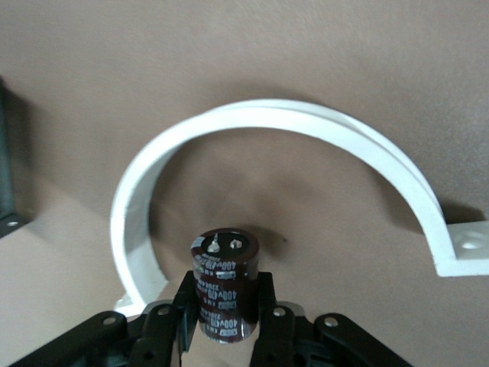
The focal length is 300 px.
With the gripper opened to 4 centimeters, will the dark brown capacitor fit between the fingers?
Yes.
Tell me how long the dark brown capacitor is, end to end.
5.3 centimeters.
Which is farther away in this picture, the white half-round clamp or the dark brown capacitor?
The dark brown capacitor.
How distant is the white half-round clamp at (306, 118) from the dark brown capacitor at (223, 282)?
7.5 centimeters.
